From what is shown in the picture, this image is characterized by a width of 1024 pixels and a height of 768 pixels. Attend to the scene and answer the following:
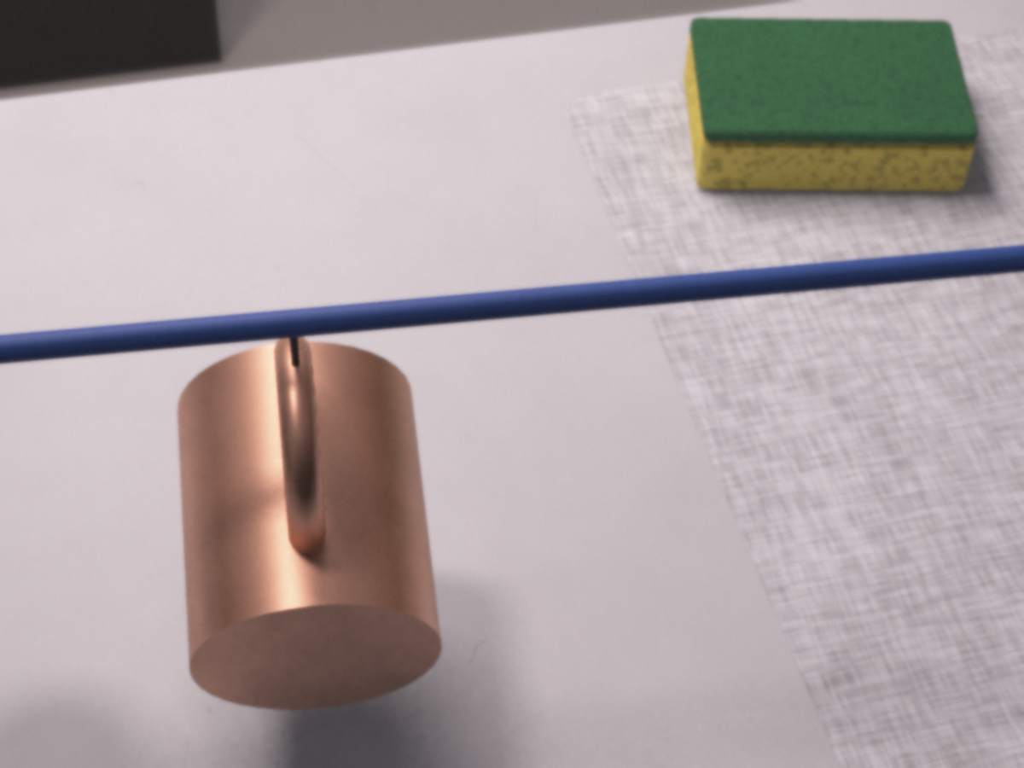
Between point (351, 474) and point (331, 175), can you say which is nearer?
point (351, 474)

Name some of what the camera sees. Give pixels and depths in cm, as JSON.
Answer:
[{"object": "sponge", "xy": [827, 104], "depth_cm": 76.8}]

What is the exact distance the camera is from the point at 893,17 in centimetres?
85.4

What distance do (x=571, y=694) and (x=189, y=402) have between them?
0.155 metres

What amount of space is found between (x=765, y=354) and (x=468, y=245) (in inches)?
4.71

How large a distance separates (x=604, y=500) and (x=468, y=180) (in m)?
0.162

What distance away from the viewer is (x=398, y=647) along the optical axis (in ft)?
1.811

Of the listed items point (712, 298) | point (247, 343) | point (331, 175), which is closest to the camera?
point (712, 298)

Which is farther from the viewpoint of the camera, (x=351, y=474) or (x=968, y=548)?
(x=968, y=548)

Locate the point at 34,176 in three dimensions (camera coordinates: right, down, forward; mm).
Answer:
(-184, -80, 773)

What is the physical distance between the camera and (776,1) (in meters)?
2.296

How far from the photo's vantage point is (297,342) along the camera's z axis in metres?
0.512

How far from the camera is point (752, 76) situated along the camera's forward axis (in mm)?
777

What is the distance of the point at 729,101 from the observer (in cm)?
76.7

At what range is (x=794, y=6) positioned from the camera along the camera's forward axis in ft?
2.809

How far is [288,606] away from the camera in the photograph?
0.523 meters

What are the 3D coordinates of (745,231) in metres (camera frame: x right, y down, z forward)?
(0.089, -0.058, 0.767)

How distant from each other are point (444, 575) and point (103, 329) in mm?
194
